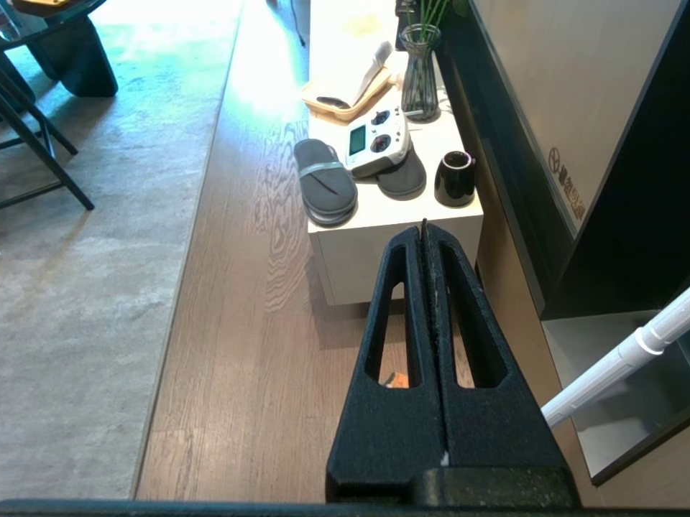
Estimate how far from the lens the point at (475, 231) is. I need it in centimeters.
about 101.0 cm
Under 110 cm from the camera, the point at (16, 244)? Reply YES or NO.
NO
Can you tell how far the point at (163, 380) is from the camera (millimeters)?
about 1260 mm
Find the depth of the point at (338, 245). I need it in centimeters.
about 102.4 cm
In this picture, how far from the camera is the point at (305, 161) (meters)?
about 1.074 m
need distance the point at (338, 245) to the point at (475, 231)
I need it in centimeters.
about 30.7 cm
